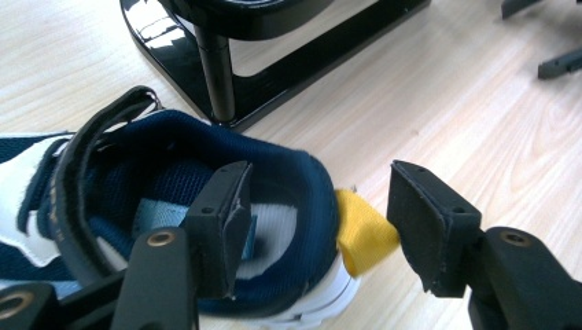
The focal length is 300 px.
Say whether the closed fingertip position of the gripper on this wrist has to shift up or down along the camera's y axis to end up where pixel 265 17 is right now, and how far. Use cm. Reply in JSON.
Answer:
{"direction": "up", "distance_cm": 7.3}

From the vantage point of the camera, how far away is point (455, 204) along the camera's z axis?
7.4cm

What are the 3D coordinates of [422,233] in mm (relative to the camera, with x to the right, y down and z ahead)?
(36, 18, 81)

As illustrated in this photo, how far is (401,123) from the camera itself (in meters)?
0.239

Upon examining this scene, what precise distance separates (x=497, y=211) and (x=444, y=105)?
94 mm

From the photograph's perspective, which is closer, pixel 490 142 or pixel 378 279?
pixel 378 279

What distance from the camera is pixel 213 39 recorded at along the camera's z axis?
0.478ft

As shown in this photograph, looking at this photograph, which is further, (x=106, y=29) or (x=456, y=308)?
(x=106, y=29)

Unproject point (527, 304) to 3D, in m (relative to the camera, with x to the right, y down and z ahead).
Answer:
(0.040, 0.023, 0.050)

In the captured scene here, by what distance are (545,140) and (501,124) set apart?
3.8cm

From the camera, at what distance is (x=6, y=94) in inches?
8.32

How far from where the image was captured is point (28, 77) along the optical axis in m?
0.219

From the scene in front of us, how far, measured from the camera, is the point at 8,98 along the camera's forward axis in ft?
0.689

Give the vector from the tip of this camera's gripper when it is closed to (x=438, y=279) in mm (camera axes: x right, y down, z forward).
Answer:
(27, 21, -39)

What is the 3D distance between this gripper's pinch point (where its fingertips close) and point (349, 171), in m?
0.107

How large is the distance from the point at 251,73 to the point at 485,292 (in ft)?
0.717

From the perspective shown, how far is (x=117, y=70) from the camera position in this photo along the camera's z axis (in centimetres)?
23.0

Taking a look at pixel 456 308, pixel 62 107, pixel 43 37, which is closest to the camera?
pixel 456 308

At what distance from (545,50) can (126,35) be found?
39.4 cm

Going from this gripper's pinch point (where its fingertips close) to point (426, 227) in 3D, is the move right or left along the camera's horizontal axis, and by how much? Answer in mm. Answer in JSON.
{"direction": "right", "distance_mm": 26}

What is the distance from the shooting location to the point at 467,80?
0.875 ft

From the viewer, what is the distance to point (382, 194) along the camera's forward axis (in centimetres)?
21.0

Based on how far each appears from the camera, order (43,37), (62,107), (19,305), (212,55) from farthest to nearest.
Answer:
(43,37)
(62,107)
(212,55)
(19,305)

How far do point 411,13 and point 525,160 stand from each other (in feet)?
0.553

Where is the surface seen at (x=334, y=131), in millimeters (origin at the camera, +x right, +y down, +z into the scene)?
(33, -26, 229)

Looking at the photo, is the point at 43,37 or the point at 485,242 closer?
the point at 485,242

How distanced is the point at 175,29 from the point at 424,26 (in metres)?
0.234
